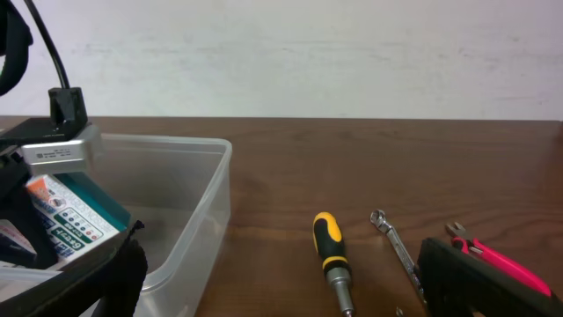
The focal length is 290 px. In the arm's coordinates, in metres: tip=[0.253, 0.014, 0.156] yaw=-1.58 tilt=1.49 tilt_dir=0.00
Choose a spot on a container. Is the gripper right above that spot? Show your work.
Container: at (161, 173)
Going straight down, the gripper lands: below the picture
Offset right in the picture ≈ -0.130 m
Offset up in the picture ≈ 0.190 m
Picture right, in the arm's axes = (cos(yaw), sin(yaw)) = (cos(-1.58), sin(-1.58)) = (-0.009, -1.000)
Picture up, in the arm's axes = (-sin(yaw), cos(yaw)) = (1.000, -0.009)
Move = offset right × picture right + offset up × picture up = -0.130 × (-0.009, -1.000) + 0.190 × (1.000, -0.009) = (0.191, 0.128) m
New position = tip + move = (0.253, 0.014) + (0.191, 0.128) = (0.444, 0.142) m
Length of the move = √(0.191² + 0.128²) = 0.230 m
Lined up (within 0.02 m)? 0.230 ≥ 0.02, so no
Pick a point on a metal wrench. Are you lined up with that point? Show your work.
Metal wrench: at (378, 219)
Going straight down, the gripper lands: below the picture
Offset right in the picture ≈ 0.111 m
Offset up in the picture ≈ 0.194 m
Picture right, in the arm's axes = (cos(yaw), sin(yaw)) = (cos(-1.58), sin(-1.58)) = (-0.009, -1.000)
Picture up, in the arm's axes = (-sin(yaw), cos(yaw)) = (1.000, -0.009)
Move = offset right × picture right + offset up × picture up = 0.111 × (-0.009, -1.000) + 0.194 × (1.000, -0.009) = (0.193, -0.113) m
New position = tip + move = (0.253, 0.014) + (0.193, -0.113) = (0.446, -0.099) m
Length of the move = √(0.193² + (-0.113)²) = 0.224 m
Lined up (within 0.02 m)? 0.224 ≥ 0.02, so no
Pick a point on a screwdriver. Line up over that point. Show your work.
Screwdriver: at (327, 234)
Going straight down, the gripper lands: below the picture
Offset right in the picture ≈ 0.044 m
Offset up in the picture ≈ 0.148 m
Picture right, in the arm's axes = (cos(yaw), sin(yaw)) = (cos(-1.58), sin(-1.58)) = (-0.009, -1.000)
Picture up, in the arm's axes = (-sin(yaw), cos(yaw)) = (1.000, -0.009)
Move = offset right × picture right + offset up × picture up = 0.044 × (-0.009, -1.000) + 0.148 × (1.000, -0.009) = (0.148, -0.045) m
New position = tip + move = (0.253, 0.014) + (0.148, -0.045) = (0.401, -0.031) m
Length of the move = √(0.148² + (-0.045)²) = 0.155 m
Lined up before the move (within 0.02 m)? 0.155 ≥ 0.02, so no
